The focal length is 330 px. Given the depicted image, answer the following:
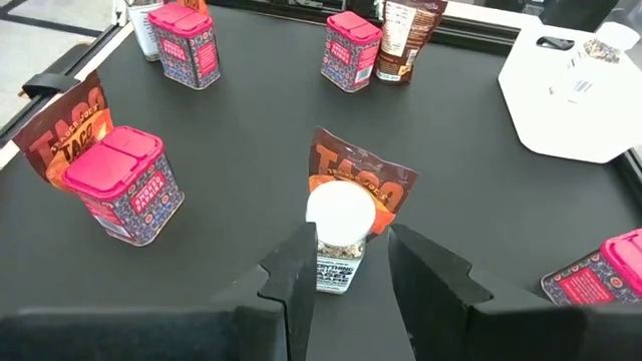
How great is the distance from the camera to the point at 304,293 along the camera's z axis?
0.084m

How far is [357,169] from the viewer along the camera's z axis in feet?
0.759

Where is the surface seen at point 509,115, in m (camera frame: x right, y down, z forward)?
(0.272, -0.096, 0.471)

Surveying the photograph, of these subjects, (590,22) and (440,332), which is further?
(590,22)

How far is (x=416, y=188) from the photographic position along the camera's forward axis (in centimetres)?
36.8

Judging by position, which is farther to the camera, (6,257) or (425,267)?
(6,257)

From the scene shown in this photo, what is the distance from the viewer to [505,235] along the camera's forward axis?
13.51 inches

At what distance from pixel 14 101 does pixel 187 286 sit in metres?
1.826

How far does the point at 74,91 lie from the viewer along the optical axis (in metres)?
0.233

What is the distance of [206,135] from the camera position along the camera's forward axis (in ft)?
1.246

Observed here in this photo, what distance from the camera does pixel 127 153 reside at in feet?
0.818

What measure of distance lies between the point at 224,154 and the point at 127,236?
130 millimetres

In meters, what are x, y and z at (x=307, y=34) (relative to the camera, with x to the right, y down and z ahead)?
(-0.026, -0.245, 0.541)

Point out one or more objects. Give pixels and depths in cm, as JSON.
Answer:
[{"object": "sachet", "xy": [363, 181], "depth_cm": 23.4}, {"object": "pink box", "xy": [119, 185], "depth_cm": 23.5}, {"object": "upright jar", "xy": [339, 236], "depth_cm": 20.4}]

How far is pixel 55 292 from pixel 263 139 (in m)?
0.237

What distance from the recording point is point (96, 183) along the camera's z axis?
23.1 cm
